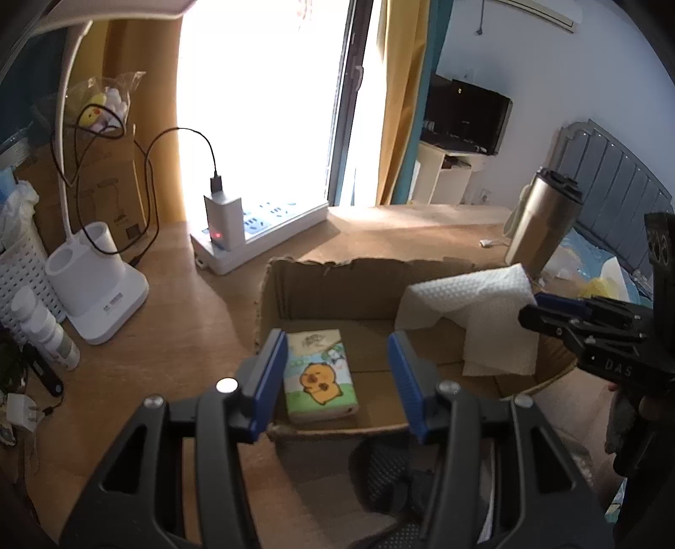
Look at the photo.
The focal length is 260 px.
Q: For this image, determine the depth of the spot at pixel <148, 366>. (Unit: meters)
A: ~0.171m
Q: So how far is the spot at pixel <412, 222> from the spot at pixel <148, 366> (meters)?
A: ~0.407m
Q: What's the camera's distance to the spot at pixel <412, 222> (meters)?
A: ~0.407m
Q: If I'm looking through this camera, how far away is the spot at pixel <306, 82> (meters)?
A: ~0.881m
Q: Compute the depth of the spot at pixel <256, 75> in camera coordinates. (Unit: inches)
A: ~30.6in
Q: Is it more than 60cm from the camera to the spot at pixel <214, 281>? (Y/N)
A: N
